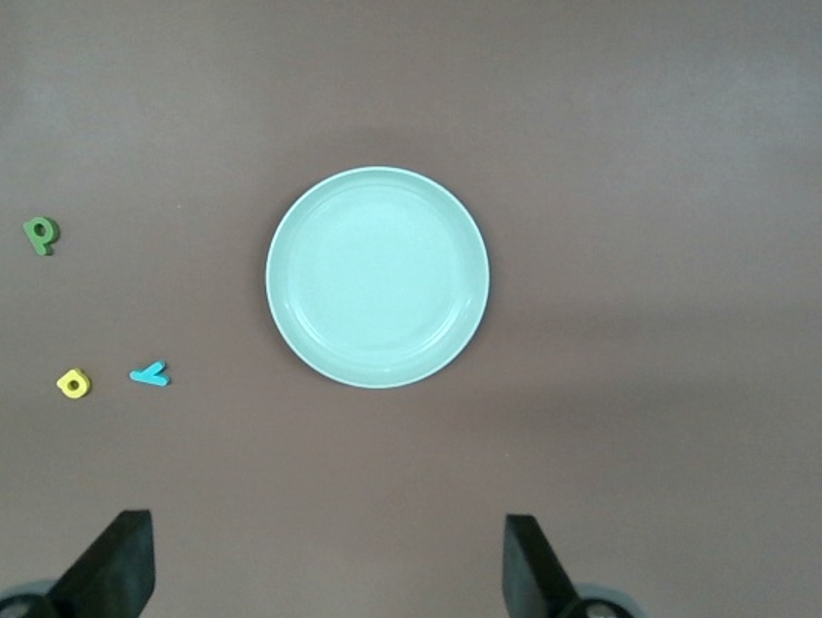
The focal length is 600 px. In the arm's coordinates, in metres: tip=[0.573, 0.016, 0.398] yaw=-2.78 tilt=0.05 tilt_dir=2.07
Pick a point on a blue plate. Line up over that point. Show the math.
Blue plate: pixel (377, 262)
Spot straight below the gripper: (354, 304)
Error right in the image: about 0.022 m
Error up in the image: about 0.039 m
Image right, in the arm's axes = (cos(yaw), sin(yaw)) = (cos(-2.78), sin(-2.78)) = (-0.935, -0.354)
Image up, in the arm's axes = (-sin(yaw), cos(yaw)) = (0.354, -0.935)
Move = error right * image right + error up * image up = 0.022 * (-0.935, -0.354) + 0.039 * (0.354, -0.935) = (-0.007, -0.044) m
Goal = tip + move = (0.573, 0.016) + (-0.007, -0.044) = (0.566, -0.028) m
Distance to move = sqrt((-0.007)^2 + (-0.044)^2) = 0.045 m
Lined up before the move (within 0.02 m)? 0.045 >= 0.02, so no
